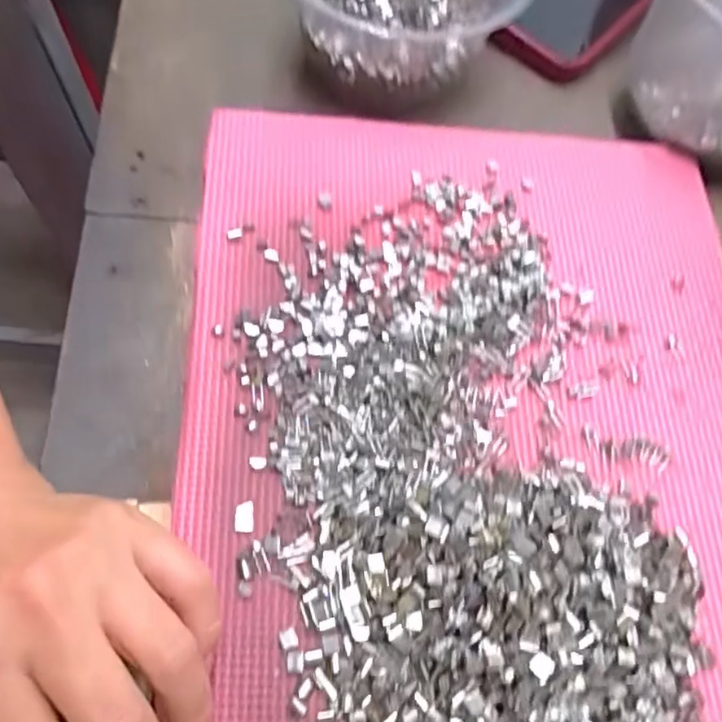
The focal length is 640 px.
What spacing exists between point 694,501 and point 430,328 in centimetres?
13.9

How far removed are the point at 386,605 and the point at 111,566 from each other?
10.9cm

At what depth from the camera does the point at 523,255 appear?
0.345m

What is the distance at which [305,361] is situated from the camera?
0.292 metres

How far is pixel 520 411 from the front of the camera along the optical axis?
0.300 m

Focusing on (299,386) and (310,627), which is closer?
(310,627)

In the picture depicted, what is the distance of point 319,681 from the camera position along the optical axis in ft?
0.724

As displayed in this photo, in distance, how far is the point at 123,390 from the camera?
0.288 m

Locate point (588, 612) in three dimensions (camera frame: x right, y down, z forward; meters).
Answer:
(0.083, 0.095, 0.234)

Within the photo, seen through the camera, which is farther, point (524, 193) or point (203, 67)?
point (203, 67)

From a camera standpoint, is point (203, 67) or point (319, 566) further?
point (203, 67)

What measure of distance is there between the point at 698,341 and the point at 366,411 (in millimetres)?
174

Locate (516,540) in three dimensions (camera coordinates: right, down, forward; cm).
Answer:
(5.9, 7.2, 24.8)

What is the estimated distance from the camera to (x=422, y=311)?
0.316 m

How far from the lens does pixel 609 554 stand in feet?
0.829

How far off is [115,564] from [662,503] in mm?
232

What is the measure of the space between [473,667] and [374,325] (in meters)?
0.156

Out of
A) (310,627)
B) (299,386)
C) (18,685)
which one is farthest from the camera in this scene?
(299,386)

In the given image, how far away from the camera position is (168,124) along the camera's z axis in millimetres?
382

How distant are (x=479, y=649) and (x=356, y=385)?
0.401ft

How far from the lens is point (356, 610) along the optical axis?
0.777 ft

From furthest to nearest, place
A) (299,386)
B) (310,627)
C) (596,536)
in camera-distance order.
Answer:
(299,386)
(596,536)
(310,627)

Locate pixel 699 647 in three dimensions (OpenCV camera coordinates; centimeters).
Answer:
(13.3, 11.6, 25.3)
